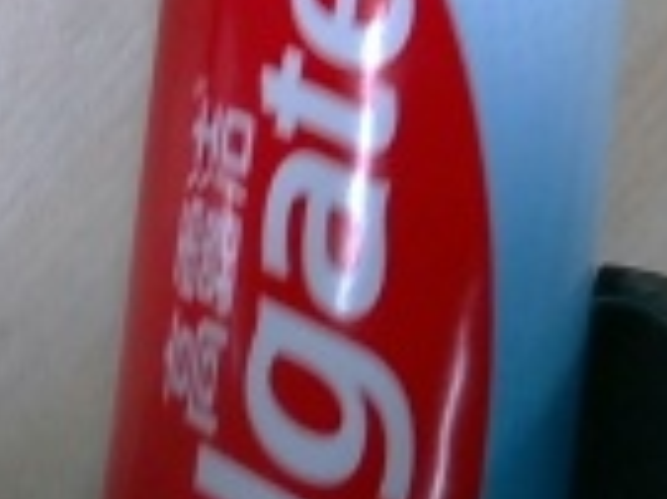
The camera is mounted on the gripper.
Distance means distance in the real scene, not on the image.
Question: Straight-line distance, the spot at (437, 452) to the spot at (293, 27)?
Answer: 3.0 cm

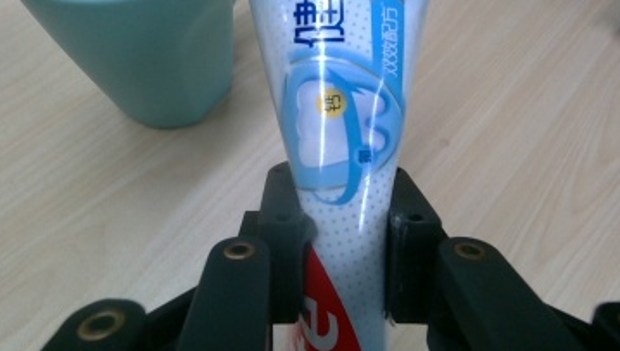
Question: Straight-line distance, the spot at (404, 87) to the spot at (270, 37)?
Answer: 3.1 cm

